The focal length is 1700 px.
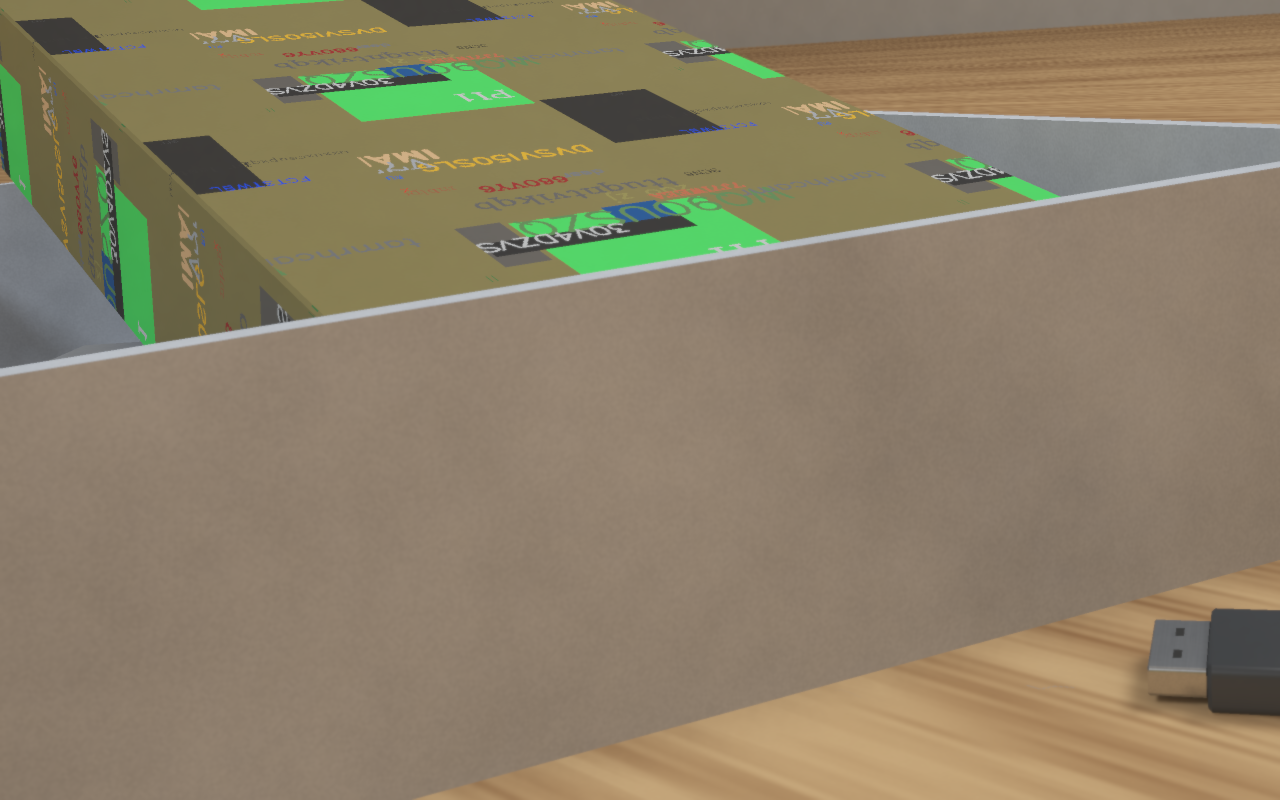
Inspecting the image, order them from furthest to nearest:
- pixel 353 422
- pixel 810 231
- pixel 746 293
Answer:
1. pixel 810 231
2. pixel 746 293
3. pixel 353 422

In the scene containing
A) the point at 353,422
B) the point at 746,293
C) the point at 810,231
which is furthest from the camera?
the point at 810,231

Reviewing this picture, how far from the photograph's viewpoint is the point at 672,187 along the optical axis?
391 millimetres

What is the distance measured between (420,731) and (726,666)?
0.052m

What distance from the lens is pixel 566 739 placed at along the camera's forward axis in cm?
26.9

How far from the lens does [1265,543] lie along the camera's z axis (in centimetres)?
32.3

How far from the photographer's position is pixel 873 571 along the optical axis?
28.7 centimetres

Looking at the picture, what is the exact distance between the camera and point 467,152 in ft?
1.329

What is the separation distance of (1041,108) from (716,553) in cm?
118.8

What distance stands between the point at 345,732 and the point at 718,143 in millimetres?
214

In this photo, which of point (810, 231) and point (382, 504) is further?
point (810, 231)

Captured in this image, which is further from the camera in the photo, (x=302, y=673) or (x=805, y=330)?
(x=805, y=330)

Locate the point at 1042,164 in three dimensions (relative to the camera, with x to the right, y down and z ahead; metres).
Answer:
(0.107, -0.062, 0.451)

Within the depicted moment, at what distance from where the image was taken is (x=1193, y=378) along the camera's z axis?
308 millimetres

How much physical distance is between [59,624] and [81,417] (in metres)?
0.029

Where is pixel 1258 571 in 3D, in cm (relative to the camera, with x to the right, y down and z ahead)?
(11.7, 3.2, 32.0)

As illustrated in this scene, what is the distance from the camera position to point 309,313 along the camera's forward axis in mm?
317

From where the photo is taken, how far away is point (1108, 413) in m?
0.302

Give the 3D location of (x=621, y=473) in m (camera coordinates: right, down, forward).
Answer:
(-0.003, 0.011, 0.265)

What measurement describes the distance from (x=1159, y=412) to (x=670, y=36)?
0.256m

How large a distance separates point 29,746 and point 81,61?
0.880 ft

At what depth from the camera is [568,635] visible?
266 mm
